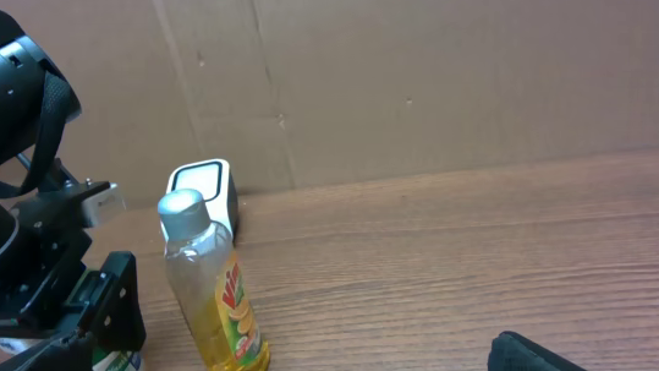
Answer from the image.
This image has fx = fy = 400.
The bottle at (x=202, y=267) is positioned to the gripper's left.
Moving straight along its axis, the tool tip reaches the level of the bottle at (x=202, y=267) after 0.149 meters.
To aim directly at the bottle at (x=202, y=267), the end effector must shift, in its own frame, down.
